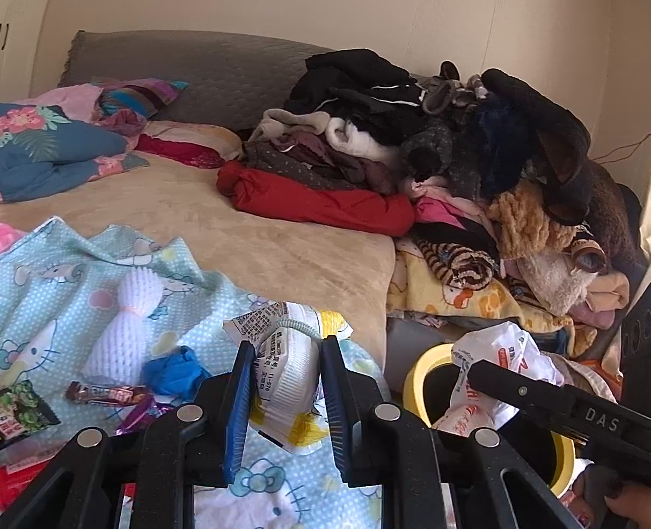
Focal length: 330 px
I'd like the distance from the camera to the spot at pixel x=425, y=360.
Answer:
38.9 cm
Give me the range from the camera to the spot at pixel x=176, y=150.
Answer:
111.6 cm
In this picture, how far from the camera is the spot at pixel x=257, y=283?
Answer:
50.6 cm
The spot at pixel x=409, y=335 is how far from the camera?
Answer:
88.8 cm
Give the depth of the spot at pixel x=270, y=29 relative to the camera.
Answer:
140.5 cm
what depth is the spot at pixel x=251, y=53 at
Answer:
130.6 cm
